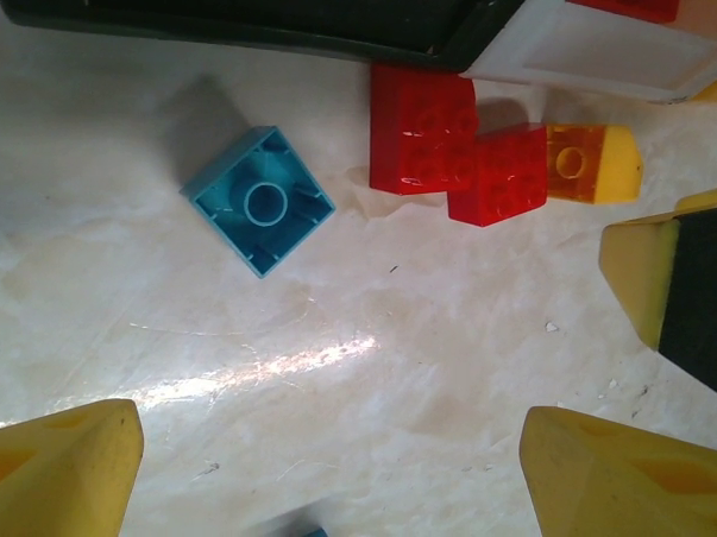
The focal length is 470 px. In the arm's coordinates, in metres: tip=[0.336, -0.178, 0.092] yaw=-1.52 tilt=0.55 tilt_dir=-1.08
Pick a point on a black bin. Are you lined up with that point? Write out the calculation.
Black bin: at (253, 14)
Where the gripper would land: (223, 310)
Offset right in the image ≈ 0.001 m
Offset up in the image ≈ 0.085 m
Image right, in the arm's axes = (cos(yaw), sin(yaw)) = (cos(-1.52), sin(-1.52)) = (0.051, -0.999)
Image up, in the arm's axes = (-sin(yaw), cos(yaw)) = (0.999, 0.051)
Move = offset right * image right + offset up * image up = 0.001 * (0.051, -0.999) + 0.085 * (0.999, 0.051) = (0.085, 0.003) m
Goal = tip + move = (0.336, -0.178) + (0.085, 0.003) = (0.421, -0.175) m
Length of the move = sqrt(0.085^2 + 0.003^2) = 0.085 m
Lined up (within 0.02 m)? 0.085 >= 0.02, so no
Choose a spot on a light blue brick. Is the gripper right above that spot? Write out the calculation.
Light blue brick: at (259, 201)
Where the gripper would land: (223, 310)
Offset right in the image ≈ 0.008 m
Offset up in the image ≈ 0.039 m
Image right, in the arm's axes = (cos(yaw), sin(yaw)) = (cos(-1.52), sin(-1.52)) = (0.051, -0.999)
Image up, in the arm's axes = (-sin(yaw), cos(yaw)) = (0.999, 0.051)
Move = offset right * image right + offset up * image up = 0.008 * (0.051, -0.999) + 0.039 * (0.999, 0.051) = (0.039, -0.006) m
Goal = tip + move = (0.336, -0.178) + (0.039, -0.006) = (0.375, -0.184) m
Length of the move = sqrt(0.039^2 + (-0.006)^2) = 0.039 m
Lined up (within 0.02 m)? 0.039 >= 0.02, so no
